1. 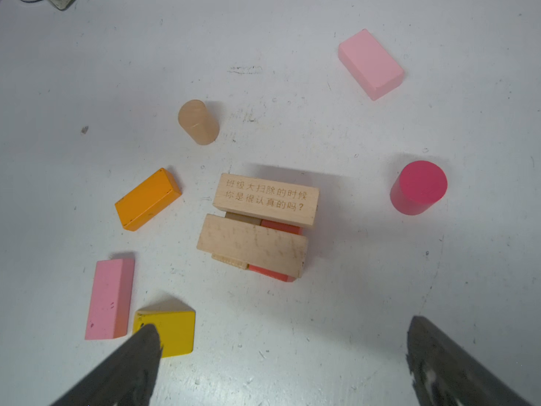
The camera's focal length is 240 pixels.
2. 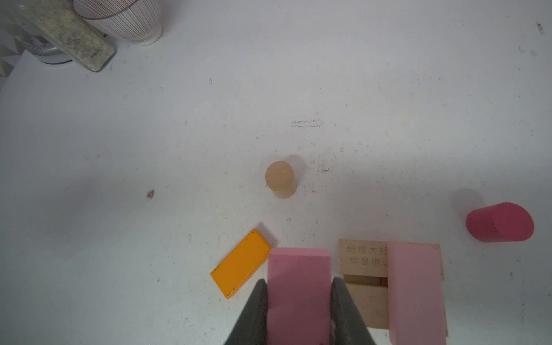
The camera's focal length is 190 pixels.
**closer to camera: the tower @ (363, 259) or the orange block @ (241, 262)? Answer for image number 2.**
the tower

